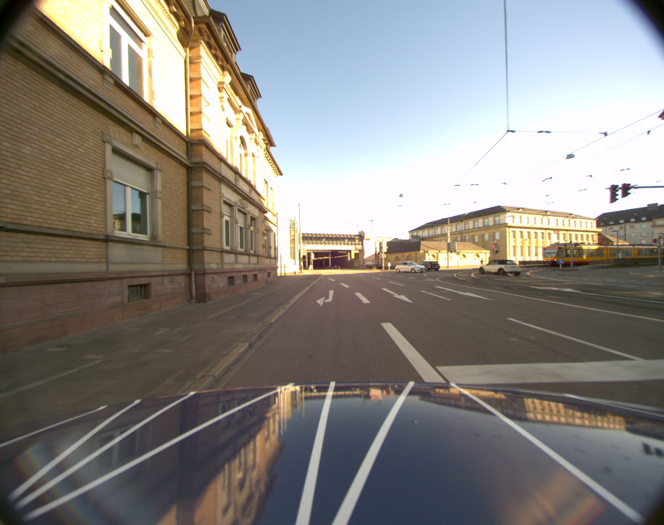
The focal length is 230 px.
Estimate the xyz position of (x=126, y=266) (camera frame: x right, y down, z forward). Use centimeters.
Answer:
(-530, 4, 599)

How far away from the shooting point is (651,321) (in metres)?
5.55

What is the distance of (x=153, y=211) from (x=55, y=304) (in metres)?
3.43

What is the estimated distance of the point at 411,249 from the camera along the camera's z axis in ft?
166

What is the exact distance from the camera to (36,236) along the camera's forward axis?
4147 mm

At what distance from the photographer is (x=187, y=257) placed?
8346mm

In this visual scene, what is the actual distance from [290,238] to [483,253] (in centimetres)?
4429

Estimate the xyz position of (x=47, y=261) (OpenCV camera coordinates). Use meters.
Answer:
(-5.36, -0.07, 4.37)

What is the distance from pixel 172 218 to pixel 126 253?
216 cm

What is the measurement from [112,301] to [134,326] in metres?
0.77

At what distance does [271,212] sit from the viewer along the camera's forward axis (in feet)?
63.4

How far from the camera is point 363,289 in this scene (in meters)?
14.2

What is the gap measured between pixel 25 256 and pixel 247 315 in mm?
4519

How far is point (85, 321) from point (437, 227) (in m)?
83.7

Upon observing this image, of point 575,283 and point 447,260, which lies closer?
point 575,283

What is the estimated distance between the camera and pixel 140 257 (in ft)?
21.0

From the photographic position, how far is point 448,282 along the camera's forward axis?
52.4 feet

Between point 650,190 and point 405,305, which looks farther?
point 650,190

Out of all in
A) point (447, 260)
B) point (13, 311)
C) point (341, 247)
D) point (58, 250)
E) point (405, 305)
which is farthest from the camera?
point (341, 247)

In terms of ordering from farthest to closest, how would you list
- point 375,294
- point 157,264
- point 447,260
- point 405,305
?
1. point 447,260
2. point 375,294
3. point 405,305
4. point 157,264

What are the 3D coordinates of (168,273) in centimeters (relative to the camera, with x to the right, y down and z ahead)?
(-530, 26, 750)

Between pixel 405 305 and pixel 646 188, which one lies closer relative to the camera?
pixel 405 305

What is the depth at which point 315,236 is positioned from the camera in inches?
2663
